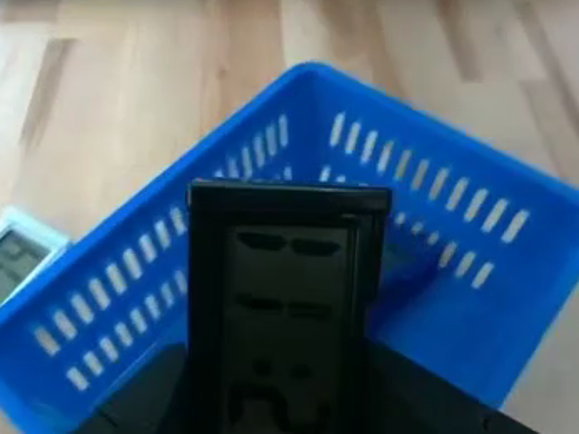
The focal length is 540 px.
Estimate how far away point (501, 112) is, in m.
0.259
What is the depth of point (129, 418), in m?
0.073
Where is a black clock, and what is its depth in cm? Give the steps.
Pixel: (287, 369)
Endpoints: (188, 345), (363, 353)
Span in the image = sqrt((363 - 188)^2 + (353 - 345)^2) = 175 px
Actual span: about 2.9 cm
Distance from the camera = focal length * actual span / span in the image = 540 * 2.9 / 175 = 8.9 cm
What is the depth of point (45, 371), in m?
0.156
